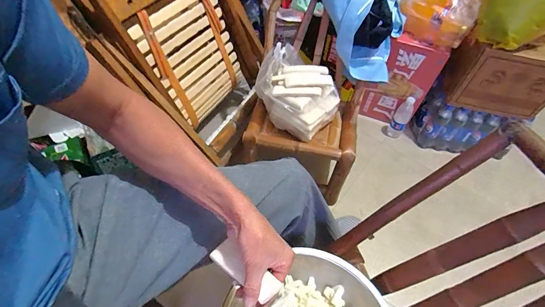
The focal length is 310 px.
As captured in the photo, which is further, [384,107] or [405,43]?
[384,107]

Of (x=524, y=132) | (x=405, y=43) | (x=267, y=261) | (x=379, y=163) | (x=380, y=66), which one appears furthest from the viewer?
(x=379, y=163)

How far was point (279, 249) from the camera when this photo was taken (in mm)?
441

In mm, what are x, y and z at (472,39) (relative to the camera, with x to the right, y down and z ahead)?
(671, -381, 1025)

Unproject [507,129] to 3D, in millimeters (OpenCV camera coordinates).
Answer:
(374, -38, 486)

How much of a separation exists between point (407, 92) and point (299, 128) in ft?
1.868

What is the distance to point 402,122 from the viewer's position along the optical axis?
4.318 ft

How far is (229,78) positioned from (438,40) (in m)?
0.795

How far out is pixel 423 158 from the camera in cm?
128.3

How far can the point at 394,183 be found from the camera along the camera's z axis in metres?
1.217

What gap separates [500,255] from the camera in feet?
1.613

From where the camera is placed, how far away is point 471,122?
1.188 meters

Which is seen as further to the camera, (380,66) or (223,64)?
(223,64)

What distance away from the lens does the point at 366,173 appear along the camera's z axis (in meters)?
1.256

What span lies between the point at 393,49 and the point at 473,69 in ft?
0.909

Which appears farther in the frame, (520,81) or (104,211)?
(520,81)

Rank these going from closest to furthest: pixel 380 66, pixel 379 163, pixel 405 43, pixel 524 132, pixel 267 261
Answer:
pixel 267 261 < pixel 524 132 < pixel 380 66 < pixel 405 43 < pixel 379 163

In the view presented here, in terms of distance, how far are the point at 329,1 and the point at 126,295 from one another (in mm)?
883

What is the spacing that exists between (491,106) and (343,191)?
2.019 feet

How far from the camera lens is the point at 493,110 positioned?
111.2cm

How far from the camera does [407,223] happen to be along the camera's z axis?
1.124m

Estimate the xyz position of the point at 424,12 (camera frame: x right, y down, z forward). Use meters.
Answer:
(0.524, -0.488, 1.056)

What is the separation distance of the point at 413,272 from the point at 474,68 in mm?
808
